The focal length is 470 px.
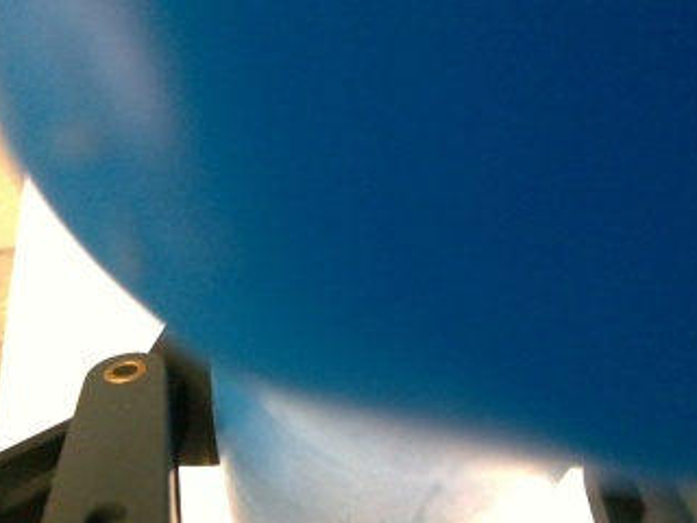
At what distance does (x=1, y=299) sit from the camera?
1.151ft

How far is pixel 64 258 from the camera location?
0.850 feet

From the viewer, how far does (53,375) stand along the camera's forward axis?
0.708 feet

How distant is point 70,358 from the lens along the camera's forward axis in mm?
222

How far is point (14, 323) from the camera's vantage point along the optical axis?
23.0 cm

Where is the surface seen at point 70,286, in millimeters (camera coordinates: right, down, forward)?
(-153, 14, 248)

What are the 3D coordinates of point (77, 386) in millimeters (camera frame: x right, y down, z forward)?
(-128, 59, 214)

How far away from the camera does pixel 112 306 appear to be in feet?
0.798

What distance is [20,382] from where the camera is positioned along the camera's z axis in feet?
0.695

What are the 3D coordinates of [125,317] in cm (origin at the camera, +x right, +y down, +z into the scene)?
(-11.8, 2.9, 24.0)

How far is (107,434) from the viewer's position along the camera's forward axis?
0.203 feet

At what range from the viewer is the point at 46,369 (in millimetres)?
217
